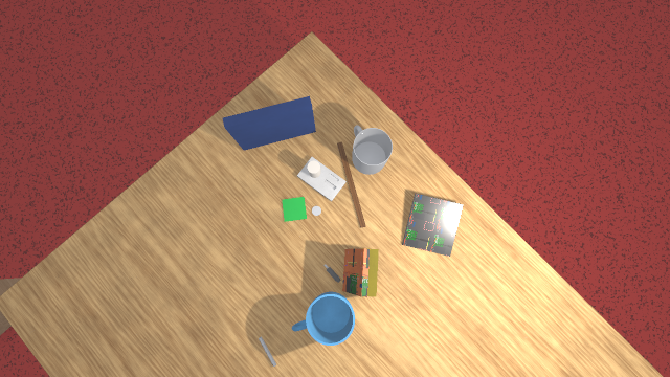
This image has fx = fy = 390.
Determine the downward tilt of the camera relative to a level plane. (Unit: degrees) 80 deg.
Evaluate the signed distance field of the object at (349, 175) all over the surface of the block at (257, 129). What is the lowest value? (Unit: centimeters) 6.0 cm.
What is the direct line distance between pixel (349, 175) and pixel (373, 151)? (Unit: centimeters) 8.5 cm.
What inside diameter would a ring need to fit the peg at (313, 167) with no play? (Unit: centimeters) 3.0 cm.
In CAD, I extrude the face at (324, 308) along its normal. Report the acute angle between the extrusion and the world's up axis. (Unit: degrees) 0 deg.
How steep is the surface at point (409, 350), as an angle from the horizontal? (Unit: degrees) 0 deg.
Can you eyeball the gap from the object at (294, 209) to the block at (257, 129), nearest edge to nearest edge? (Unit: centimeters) 14.3 cm.
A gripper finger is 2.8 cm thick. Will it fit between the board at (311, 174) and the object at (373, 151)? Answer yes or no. Yes.
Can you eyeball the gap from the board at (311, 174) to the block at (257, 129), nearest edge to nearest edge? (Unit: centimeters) 6.1 cm.
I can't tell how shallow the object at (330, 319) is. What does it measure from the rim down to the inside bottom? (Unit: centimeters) 9.6 cm.
